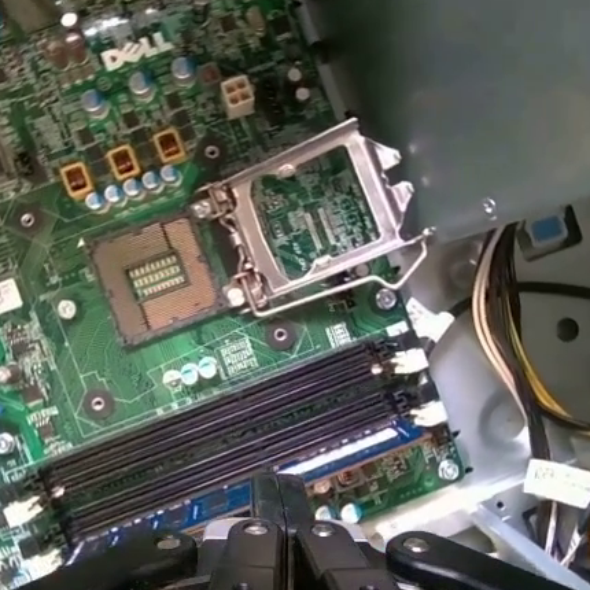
<question>Is the width of the open processor socket small enough for fingers that open to 0.02 metres?
[A] Yes [B] No</question>
<answer>B</answer>
<question>The ram is the destination. Which way should the open processor socket be pushed: left or right?
[A] left [B] right</question>
<answer>B</answer>
<question>Which way does the open processor socket have to go in the picture to reach the ram? Up or down?
[A] up [B] down</question>
<answer>B</answer>
